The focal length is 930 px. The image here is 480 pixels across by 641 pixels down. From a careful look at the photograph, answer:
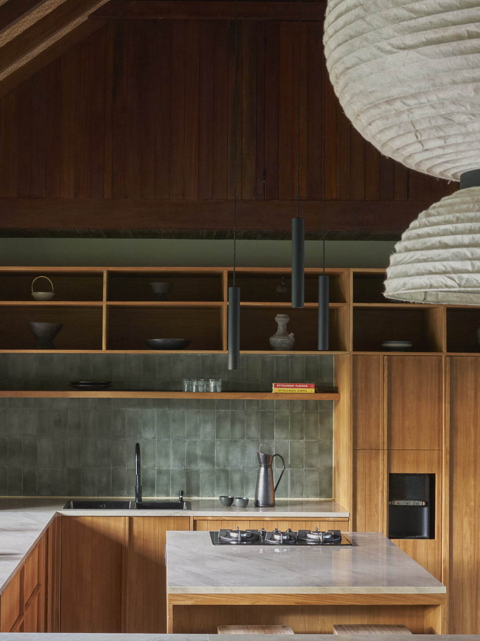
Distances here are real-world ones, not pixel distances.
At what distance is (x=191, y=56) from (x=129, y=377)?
84.8 inches

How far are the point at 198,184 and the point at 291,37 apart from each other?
3.65 feet

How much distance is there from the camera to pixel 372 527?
5.83 metres

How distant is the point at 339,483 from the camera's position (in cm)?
620

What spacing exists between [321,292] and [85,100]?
2383 millimetres

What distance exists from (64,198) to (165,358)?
130 cm

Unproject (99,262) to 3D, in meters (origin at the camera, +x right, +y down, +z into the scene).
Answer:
(-0.96, -0.40, 6.37)

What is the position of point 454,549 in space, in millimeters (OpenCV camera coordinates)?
(1343, 1440, 5892)

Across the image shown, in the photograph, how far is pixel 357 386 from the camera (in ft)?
19.3

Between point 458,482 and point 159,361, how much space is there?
2.11m

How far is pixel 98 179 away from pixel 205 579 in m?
2.89

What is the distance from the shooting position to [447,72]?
0.96m

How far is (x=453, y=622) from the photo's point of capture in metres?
5.86

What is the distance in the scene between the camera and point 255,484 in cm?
635

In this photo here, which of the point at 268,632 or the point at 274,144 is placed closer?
the point at 268,632

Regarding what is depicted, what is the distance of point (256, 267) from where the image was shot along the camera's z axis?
6.26 meters

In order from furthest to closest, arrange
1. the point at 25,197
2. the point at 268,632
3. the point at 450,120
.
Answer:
the point at 25,197, the point at 268,632, the point at 450,120

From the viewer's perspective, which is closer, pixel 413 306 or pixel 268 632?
pixel 268 632

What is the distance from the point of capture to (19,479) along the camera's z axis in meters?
6.26

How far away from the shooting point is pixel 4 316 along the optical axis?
6291 mm

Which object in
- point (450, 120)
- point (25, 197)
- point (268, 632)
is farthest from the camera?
point (25, 197)

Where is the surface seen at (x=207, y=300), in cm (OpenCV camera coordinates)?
(-22, -13, 634)

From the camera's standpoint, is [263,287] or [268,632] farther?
[263,287]
